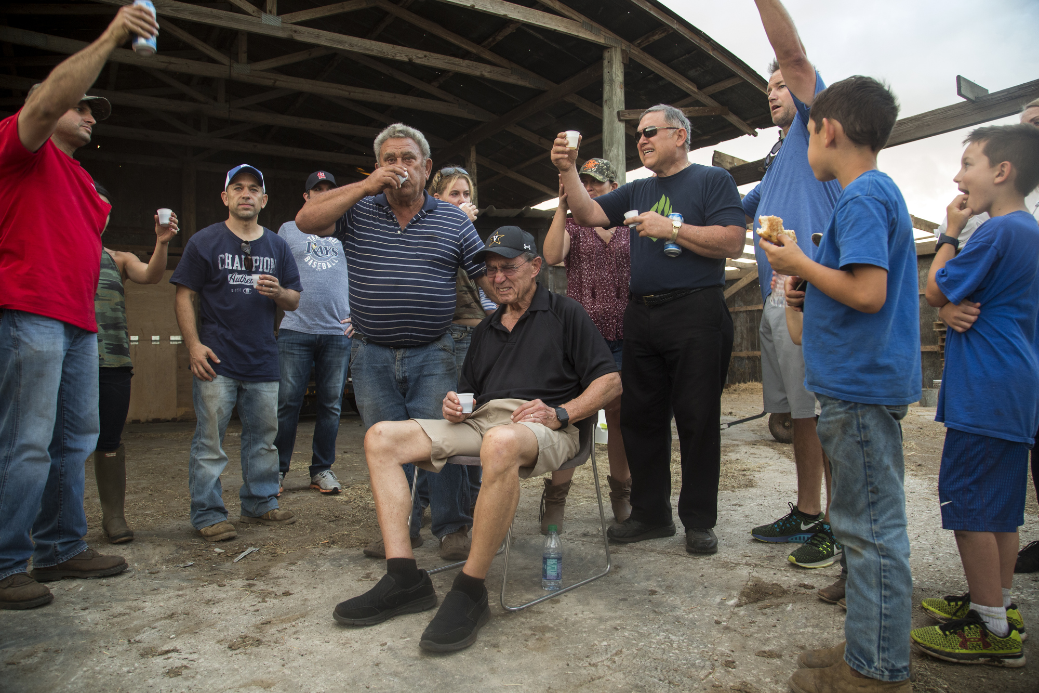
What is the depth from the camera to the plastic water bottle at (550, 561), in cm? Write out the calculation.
Opposite edges: (552, 524), (552, 591)
True size parallel to the image plane: about 28.6 cm
Apparent size = 591 - 524 = 67 px
Focal length: about 630 px
Depth = focal length * true size / apparent size = 630 * 28.6 / 67 = 268.9 cm
